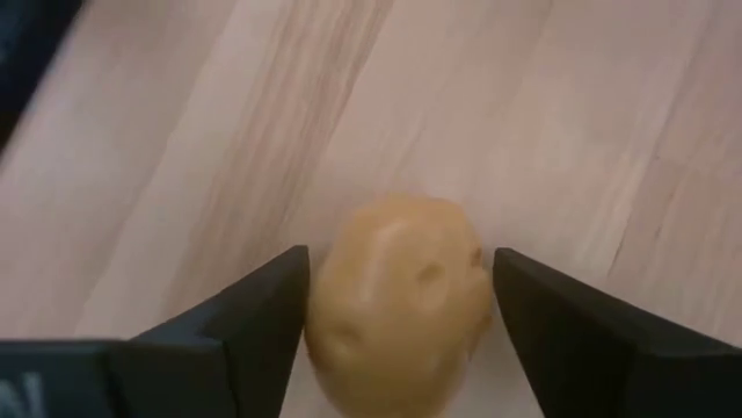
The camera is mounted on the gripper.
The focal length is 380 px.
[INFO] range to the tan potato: 84mm
